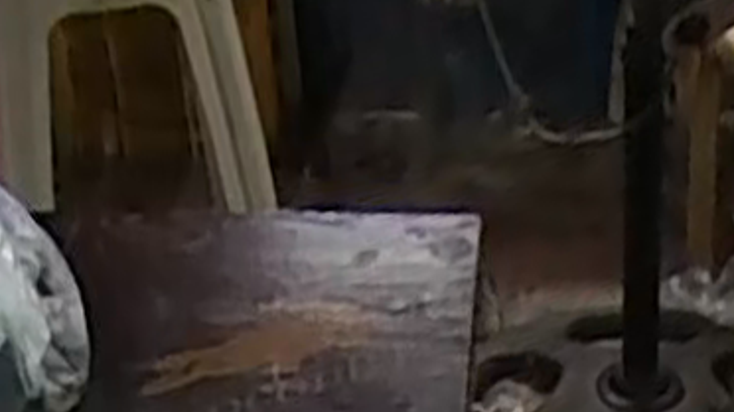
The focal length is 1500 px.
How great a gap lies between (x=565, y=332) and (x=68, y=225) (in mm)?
1096

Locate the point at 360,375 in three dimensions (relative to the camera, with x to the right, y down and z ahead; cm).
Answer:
(-0.3, 7.3, 64.7)

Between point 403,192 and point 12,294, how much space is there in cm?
150.6

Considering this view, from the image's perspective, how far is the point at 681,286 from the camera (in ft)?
5.635

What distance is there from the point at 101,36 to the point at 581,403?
0.885 meters

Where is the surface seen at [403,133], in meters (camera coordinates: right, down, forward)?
(0.050, -0.099, 2.038)

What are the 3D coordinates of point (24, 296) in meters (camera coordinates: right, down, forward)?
(-0.136, 0.036, 0.610)

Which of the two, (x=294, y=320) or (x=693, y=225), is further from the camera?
(x=693, y=225)

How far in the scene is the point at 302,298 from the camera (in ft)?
2.300

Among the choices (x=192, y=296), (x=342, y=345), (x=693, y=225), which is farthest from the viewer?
(x=693, y=225)

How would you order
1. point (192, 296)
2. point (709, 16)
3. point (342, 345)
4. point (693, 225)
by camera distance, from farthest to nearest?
point (693, 225)
point (709, 16)
point (192, 296)
point (342, 345)

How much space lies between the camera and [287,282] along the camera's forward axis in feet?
2.333

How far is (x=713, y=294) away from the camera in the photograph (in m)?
1.719

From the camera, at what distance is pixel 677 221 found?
67.44 inches

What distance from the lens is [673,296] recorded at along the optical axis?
5.658 feet

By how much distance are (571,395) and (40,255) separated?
3.276 feet

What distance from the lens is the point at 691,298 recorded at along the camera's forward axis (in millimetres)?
1722

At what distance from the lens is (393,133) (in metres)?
2.030

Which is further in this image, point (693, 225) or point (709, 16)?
point (693, 225)

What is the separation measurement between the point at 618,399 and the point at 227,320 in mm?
954

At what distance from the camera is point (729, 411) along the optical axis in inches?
63.43

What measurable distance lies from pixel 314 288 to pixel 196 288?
2.72 inches
